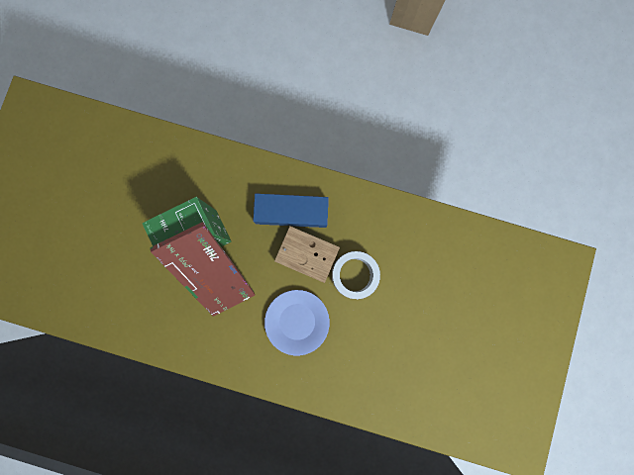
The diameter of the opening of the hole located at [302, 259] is 25 millimeters.
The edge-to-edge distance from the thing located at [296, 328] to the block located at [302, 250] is 34 millimeters.
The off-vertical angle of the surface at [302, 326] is 90°.
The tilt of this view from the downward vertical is 5°.
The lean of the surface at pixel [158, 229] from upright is 90°.
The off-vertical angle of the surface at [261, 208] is 90°.
